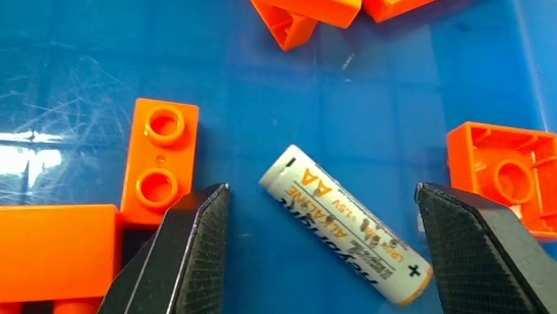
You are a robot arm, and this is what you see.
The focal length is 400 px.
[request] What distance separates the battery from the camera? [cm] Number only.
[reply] 10.5
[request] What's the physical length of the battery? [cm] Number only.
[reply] 5.1
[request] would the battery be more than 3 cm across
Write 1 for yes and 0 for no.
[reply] 0
